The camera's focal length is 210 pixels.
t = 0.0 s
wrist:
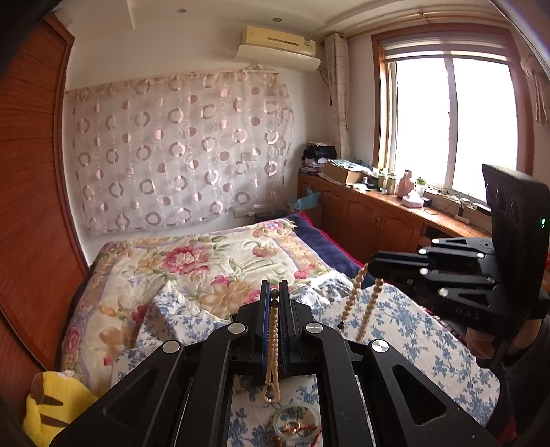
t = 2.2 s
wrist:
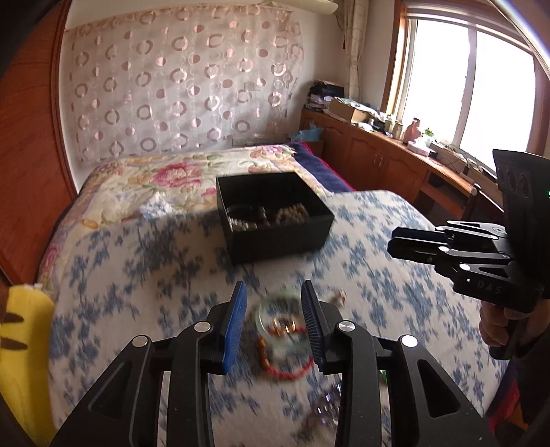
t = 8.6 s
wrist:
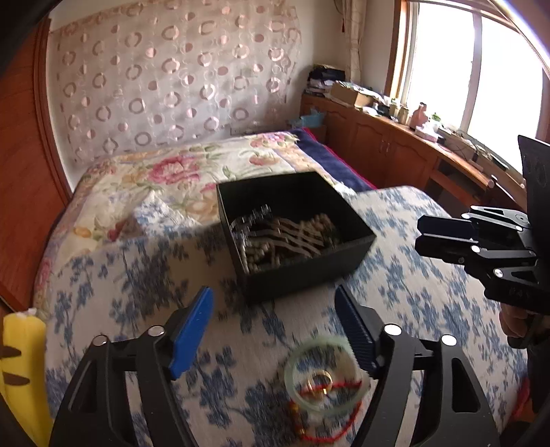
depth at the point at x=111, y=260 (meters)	0.20
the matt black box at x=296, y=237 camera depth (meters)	0.23
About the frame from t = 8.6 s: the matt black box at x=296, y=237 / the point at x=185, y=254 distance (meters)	0.13
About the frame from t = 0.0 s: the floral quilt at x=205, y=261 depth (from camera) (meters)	1.11
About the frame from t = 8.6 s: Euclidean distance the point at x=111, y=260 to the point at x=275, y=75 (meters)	2.09
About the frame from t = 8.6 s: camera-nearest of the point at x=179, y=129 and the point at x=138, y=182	point at x=138, y=182
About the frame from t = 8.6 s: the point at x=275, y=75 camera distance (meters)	1.60
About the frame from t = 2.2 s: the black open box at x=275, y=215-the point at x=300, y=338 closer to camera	point at x=300, y=338
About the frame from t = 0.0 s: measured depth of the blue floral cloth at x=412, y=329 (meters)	0.36
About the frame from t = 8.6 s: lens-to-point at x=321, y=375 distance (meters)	0.14
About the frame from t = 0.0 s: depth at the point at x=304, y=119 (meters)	2.11
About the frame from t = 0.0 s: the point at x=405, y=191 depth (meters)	1.41
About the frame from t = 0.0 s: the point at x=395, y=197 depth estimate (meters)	1.49
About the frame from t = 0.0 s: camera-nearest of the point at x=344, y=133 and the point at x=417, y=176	point at x=417, y=176
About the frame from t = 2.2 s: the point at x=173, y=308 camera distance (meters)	0.19
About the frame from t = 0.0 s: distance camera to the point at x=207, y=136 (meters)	1.77
